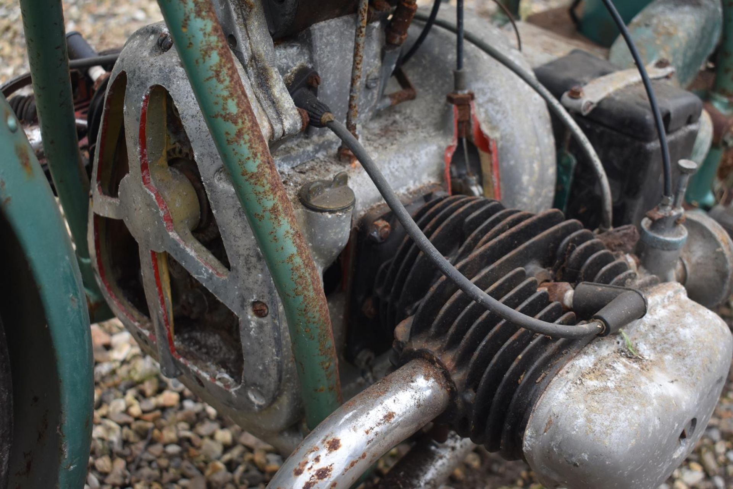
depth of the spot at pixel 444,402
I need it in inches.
33.6

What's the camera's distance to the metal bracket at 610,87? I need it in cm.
110.3

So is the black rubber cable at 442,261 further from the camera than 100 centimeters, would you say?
no

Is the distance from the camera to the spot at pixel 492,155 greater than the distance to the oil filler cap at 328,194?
yes

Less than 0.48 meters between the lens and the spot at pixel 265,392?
no

